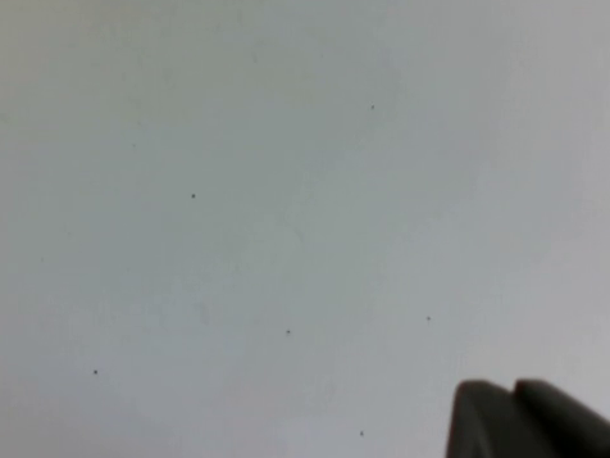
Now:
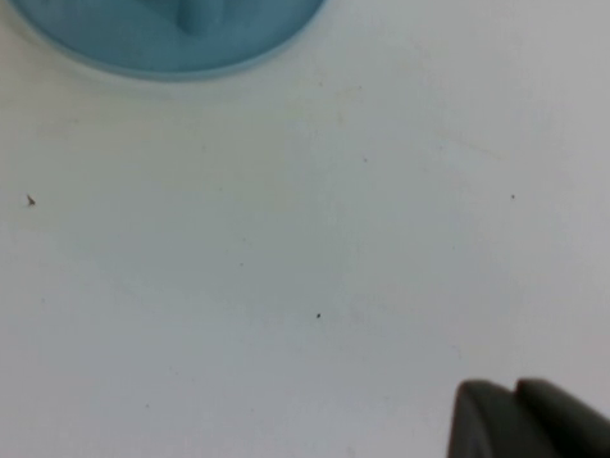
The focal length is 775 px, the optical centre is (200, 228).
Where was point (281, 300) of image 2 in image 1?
[163, 183]
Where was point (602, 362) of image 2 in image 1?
[411, 258]
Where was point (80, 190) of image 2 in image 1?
out of view
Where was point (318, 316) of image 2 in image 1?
[192, 200]
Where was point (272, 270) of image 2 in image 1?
[159, 155]
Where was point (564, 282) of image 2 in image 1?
[397, 190]
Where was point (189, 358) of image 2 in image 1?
[79, 225]
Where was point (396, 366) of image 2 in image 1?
[249, 247]
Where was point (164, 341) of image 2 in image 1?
[60, 209]
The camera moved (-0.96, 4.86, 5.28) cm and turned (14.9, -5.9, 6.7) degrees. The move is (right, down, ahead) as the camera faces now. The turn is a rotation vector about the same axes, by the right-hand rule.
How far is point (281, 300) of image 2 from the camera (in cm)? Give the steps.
Same point in image 1: (163, 183)
Lens distortion: small
With the camera's turn undone = (163, 183) rotated by (-14.9, 5.9, -6.7) degrees = (250, 386)
Shift in y = 386 - 300 = 86 px
Pixels from centre = 386 - 228 = 158 px
Depth = (focal length * move down - pixels from centre * move ahead) / shift = (775 * 4.86 - 158 * 5.28) / 86 = (3766.5 - 834.24) / 86 = 2932.26 / 86 = 34.1 cm
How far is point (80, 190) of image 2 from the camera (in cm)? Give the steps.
Same point in image 1: out of view, so can't triangulate
Depth ~ 36.0 cm
